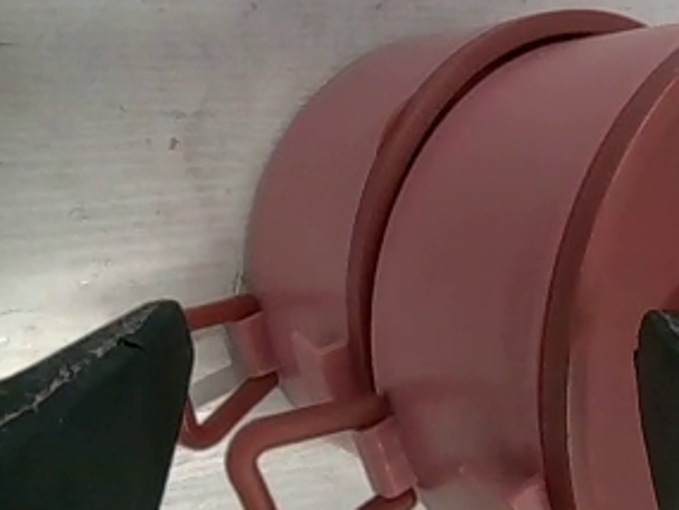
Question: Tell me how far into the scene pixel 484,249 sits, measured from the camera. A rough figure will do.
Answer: 0.17 m

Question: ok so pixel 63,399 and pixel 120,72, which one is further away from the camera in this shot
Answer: Pixel 120,72

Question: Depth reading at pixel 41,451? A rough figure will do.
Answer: 0.10 m

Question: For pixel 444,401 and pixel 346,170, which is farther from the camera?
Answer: Pixel 346,170

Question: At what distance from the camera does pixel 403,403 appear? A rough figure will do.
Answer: 0.19 m

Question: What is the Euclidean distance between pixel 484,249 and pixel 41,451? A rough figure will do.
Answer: 0.09 m

